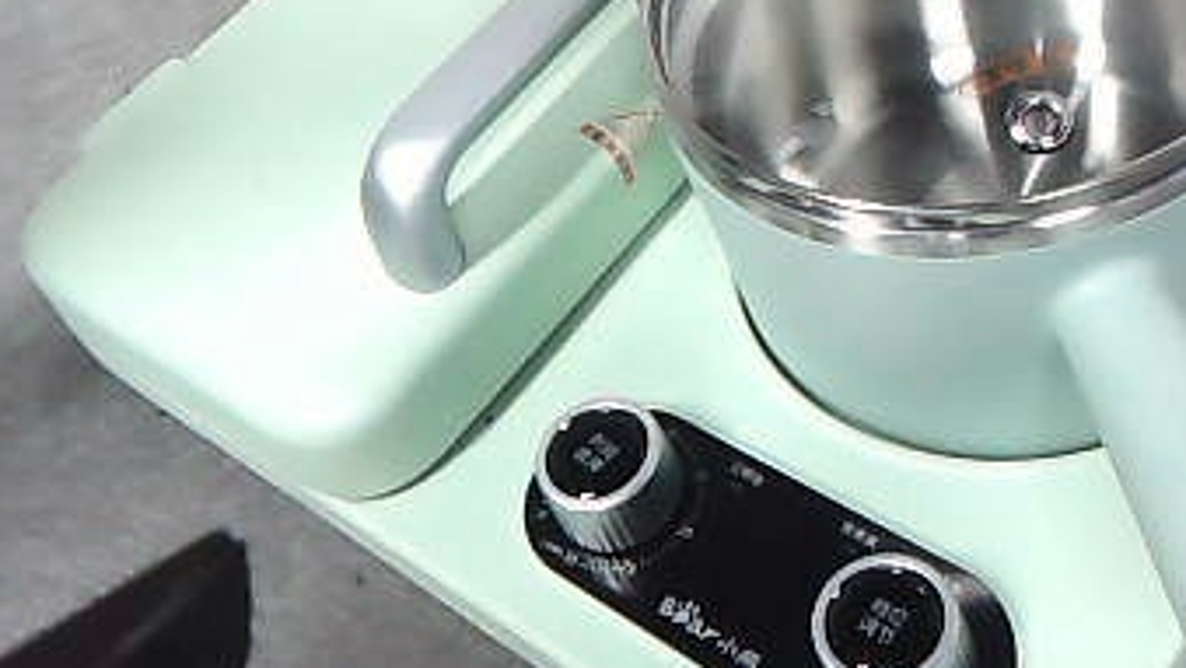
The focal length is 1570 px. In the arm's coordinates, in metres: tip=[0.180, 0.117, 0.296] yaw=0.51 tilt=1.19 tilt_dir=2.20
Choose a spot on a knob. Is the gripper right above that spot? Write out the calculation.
Knob: pixel (890, 634)
Where the gripper would land: below the picture
Gap right in the picture: about -0.018 m
Gap up in the picture: about 0.111 m
Picture right, in the arm's axes = (cos(yaw), sin(yaw)) = (cos(0.51), sin(0.51)) = (0.873, 0.488)
Picture up, in the arm's axes = (-sin(yaw), cos(yaw)) = (-0.488, 0.873)
Move = gap right * picture right + gap up * picture up = -0.018 * (0.873, 0.488) + 0.111 * (-0.488, 0.873) = (-0.070, 0.088) m
Goal = tip + move = (0.180, 0.117) + (-0.070, 0.088) = (0.110, 0.205) m
Distance to move = sqrt((-0.070)^2 + 0.088^2) = 0.112 m
Lined up (within 0.02 m)? 0.112 >= 0.02, so no
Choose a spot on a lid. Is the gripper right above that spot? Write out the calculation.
Lid: pixel (991, 47)
Where the gripper would land: below the picture
Gap right in the picture: about 0.027 m
Gap up in the picture: about 0.213 m
Picture right, in the arm's axes = (cos(yaw), sin(yaw)) = (cos(0.51), sin(0.51)) = (0.873, 0.488)
Picture up, in the arm's axes = (-sin(yaw), cos(yaw)) = (-0.488, 0.873)
Move = gap right * picture right + gap up * picture up = 0.027 * (0.873, 0.488) + 0.213 * (-0.488, 0.873) = (-0.080, 0.199) m
Goal = tip + move = (0.180, 0.117) + (-0.080, 0.199) = (0.100, 0.316) m
Distance to move = sqrt((-0.080)^2 + 0.199^2) = 0.214 m
Lined up (within 0.02 m)? 0.214 >= 0.02, so no
